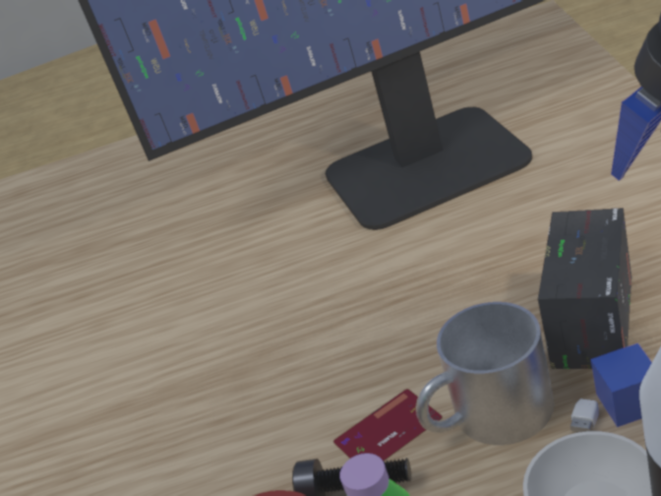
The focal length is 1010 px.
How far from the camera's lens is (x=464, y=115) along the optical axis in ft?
4.162

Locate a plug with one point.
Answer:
[584, 415]

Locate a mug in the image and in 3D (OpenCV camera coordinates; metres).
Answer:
(498, 393), at (0.134, 0.116, 0.801)

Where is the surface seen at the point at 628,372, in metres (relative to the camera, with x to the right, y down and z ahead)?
(0.240, 0.100, 0.807)

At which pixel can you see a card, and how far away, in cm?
(386,428), 88.7 cm

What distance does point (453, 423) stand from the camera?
84.0 centimetres

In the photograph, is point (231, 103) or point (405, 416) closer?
point (405, 416)

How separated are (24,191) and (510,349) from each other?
83.6cm

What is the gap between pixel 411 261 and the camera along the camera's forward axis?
1.073 metres

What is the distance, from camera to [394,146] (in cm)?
119.9

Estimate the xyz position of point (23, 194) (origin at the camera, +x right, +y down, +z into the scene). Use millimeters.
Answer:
(-433, -75, 1439)

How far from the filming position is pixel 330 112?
1.392 meters

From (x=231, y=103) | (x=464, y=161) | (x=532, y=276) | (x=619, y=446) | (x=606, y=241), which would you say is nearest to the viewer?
(x=619, y=446)

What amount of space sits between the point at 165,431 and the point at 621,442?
0.427m

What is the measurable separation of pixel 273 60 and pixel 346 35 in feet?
0.276

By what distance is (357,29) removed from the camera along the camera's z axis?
1091 millimetres

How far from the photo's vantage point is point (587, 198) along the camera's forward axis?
1078 mm

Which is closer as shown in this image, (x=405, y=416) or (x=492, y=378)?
(x=492, y=378)

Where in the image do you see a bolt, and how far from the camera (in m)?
(329, 479), 0.826 m

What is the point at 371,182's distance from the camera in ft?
3.939

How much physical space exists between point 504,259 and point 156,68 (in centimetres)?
40.6
